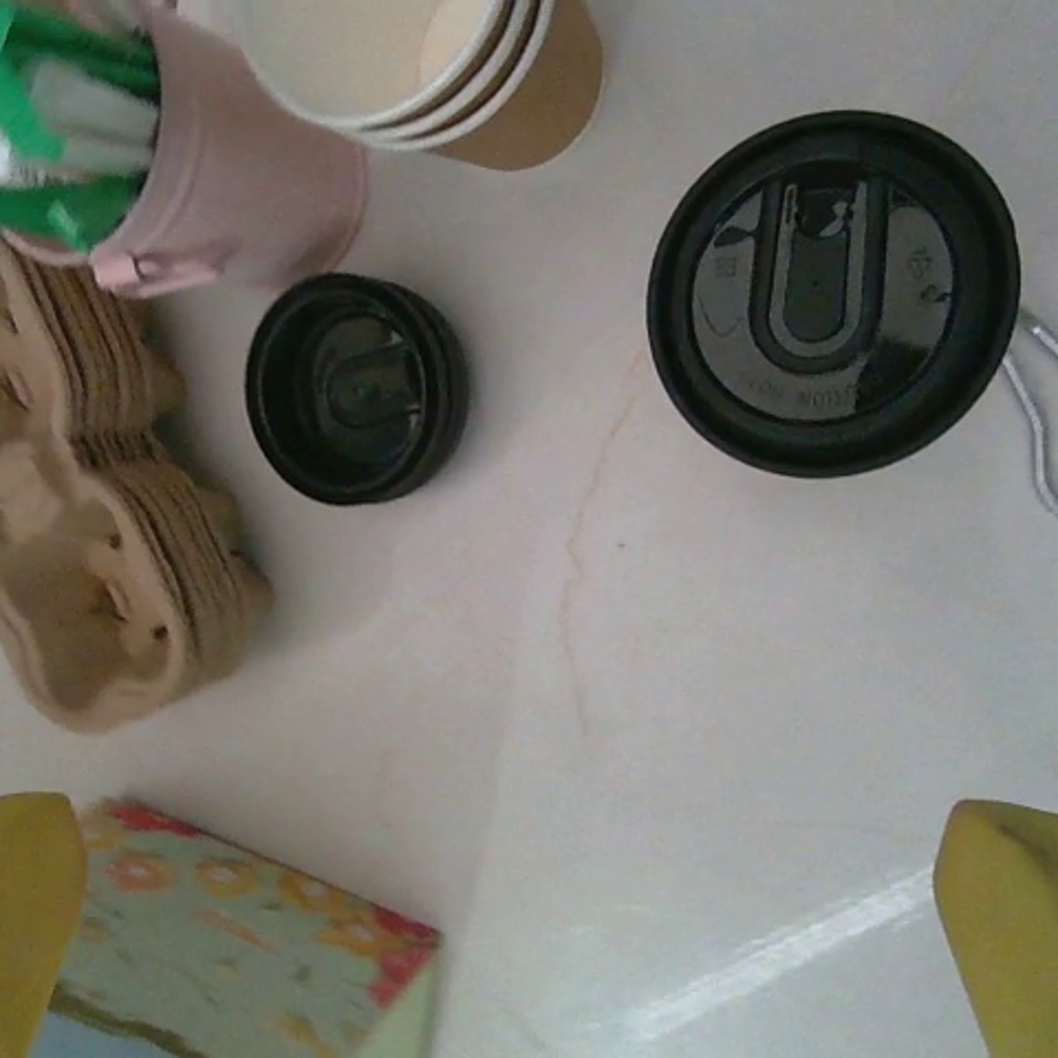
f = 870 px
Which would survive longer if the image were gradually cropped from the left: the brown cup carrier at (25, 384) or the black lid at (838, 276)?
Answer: The black lid.
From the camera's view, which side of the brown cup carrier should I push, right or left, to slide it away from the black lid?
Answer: Right.
